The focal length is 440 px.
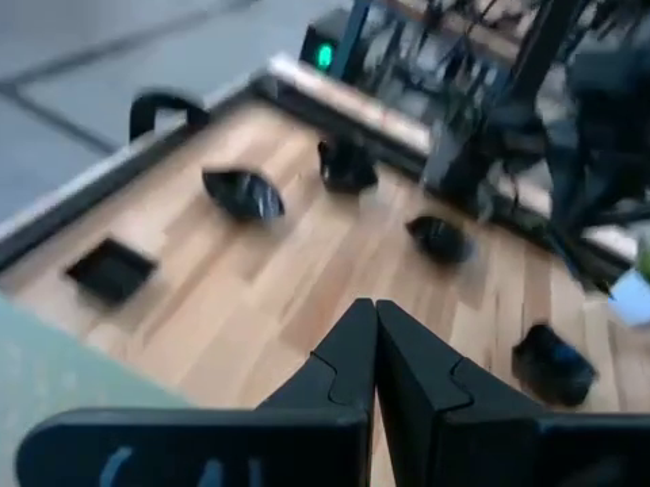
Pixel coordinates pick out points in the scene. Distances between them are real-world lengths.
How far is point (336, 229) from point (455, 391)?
50.7cm

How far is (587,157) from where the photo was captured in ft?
1.050

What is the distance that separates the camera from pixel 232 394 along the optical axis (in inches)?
14.98

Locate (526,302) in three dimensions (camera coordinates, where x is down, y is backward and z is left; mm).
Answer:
(80, -584, -273)

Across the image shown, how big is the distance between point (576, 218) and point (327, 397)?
32.5 cm

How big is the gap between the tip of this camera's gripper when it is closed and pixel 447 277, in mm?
484

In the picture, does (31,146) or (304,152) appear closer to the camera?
(304,152)

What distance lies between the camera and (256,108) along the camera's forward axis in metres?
0.702

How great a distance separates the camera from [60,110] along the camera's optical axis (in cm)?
185.7

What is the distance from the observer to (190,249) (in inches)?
18.63

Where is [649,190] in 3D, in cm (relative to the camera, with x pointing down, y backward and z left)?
(-3.9, -31.0, -23.7)

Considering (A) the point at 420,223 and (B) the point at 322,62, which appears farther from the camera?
(B) the point at 322,62

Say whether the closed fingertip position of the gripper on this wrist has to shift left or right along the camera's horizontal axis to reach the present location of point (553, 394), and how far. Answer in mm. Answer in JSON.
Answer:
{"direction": "right", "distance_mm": 232}

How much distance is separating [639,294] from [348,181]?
429 millimetres

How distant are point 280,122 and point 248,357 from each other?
0.416 meters

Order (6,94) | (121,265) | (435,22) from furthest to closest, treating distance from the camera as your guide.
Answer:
1. (6,94)
2. (435,22)
3. (121,265)

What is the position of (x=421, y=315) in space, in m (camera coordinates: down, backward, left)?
(0.085, -0.510, -0.113)

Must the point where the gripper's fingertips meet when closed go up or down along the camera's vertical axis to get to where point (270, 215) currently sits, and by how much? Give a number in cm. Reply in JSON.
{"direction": "up", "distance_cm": 5.3}

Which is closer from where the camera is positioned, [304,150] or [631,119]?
[631,119]

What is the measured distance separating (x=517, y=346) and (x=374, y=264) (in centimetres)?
19.0

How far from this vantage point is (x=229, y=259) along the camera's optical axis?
48.1cm

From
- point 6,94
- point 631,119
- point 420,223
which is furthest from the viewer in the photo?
point 6,94

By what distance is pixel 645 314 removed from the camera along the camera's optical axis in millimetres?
589

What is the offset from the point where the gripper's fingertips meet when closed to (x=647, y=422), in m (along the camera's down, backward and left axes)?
(-0.005, 0.074, -0.013)

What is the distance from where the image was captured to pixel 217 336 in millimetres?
414

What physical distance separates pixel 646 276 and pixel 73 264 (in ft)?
2.242

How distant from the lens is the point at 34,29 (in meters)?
2.215
